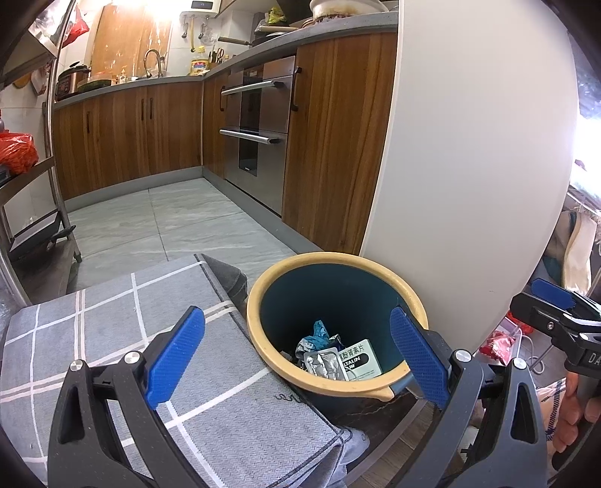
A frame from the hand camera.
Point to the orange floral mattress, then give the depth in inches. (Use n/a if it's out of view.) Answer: n/a
Depth to the surface at (137, 213), please. Answer: 41.4 inches
How long would a straight line from the surface at (294, 227) to the silver blister pack at (325, 362) be? (Use n/a if it's out of view.) Answer: 21.0 inches
Find the oven and give the pixel. (Use n/a if it's out of view.) Answer: (255, 124)
Do you see a white wall anywhere? Answer: yep
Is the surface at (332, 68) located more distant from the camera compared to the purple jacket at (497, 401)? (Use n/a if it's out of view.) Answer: n/a
Where in the image can you see the tiled floor? (Use n/a if it's out of view.) Answer: (169, 222)
From this vantage point, how far off is the surface at (150, 101)? Answer: 41.5 inches
